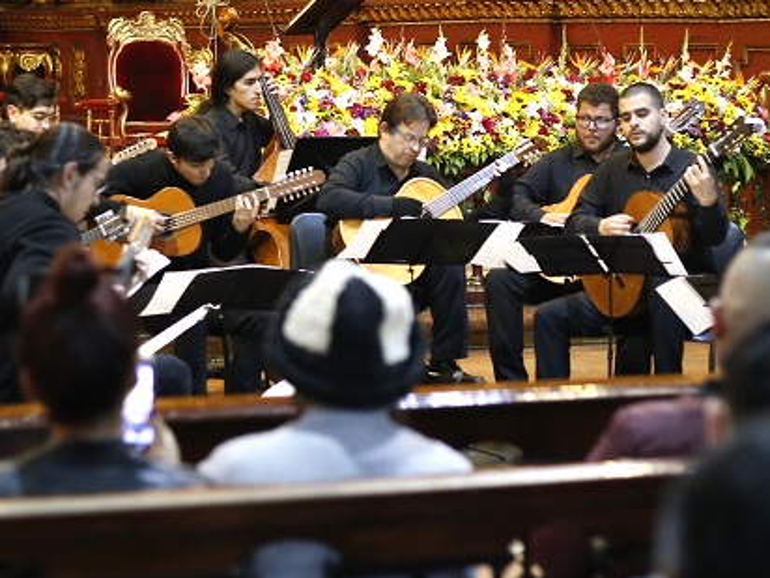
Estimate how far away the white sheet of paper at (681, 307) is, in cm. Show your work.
Endpoints: (663, 281), (708, 335)
True span ≈ 22.9 cm
Apparent span = √((708 - 663)² + (335 - 281)²) = 70 px
Focal length ≈ 2160 px
Depth = focal length × true span / apparent span = 2160 × 22.9 / 70 = 706.6 cm
